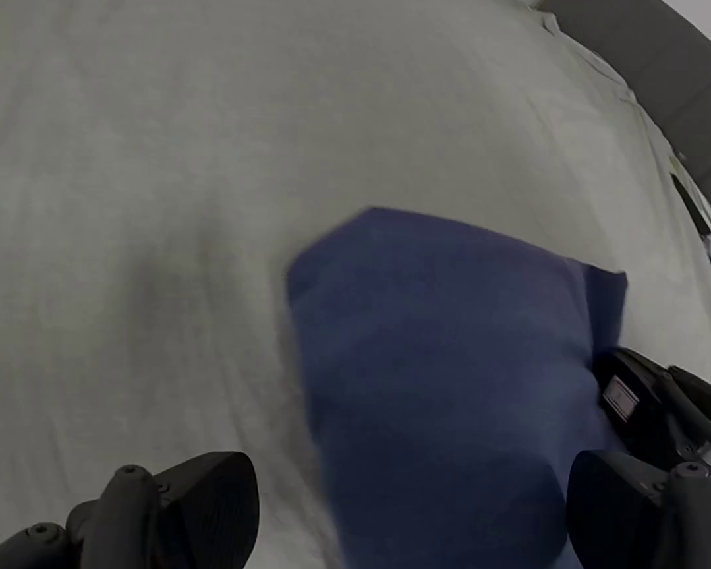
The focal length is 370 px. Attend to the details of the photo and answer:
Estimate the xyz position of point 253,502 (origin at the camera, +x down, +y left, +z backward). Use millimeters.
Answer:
(61, 31, -92)

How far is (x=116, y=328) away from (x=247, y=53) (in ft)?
0.654

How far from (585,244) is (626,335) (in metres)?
0.085

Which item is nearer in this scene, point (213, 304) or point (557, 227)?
point (213, 304)

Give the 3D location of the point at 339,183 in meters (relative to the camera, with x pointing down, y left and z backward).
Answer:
(-0.054, 0.009, -0.196)

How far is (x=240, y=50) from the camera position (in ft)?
0.723

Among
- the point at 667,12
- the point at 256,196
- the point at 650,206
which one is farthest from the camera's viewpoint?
the point at 667,12

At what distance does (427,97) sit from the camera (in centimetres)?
28.1

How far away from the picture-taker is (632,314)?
26.0cm

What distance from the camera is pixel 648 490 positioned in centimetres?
5.4

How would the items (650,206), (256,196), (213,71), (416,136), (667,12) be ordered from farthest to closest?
(667,12) > (650,206) > (416,136) > (213,71) > (256,196)

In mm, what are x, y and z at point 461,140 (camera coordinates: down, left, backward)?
(-112, -80, -268)

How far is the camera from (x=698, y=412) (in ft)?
0.416

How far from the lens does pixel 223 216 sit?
160 millimetres

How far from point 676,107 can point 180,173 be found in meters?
0.955

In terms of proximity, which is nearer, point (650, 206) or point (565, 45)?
point (650, 206)

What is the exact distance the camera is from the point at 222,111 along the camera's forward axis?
0.617ft

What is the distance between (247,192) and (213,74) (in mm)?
97

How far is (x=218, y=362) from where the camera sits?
0.431 feet

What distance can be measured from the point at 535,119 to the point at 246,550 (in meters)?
0.440

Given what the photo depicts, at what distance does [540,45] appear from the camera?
1.870ft

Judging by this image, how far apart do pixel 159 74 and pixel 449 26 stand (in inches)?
15.25
